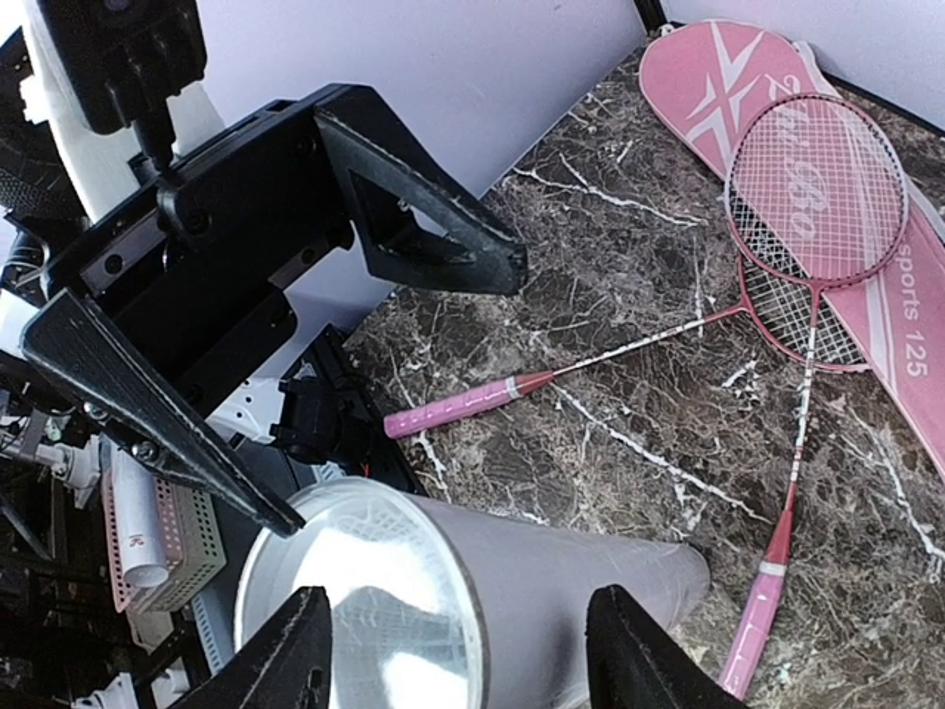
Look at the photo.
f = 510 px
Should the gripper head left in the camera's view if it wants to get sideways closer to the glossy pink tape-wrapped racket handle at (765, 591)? no
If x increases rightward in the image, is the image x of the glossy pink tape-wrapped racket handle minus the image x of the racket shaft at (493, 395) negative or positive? positive
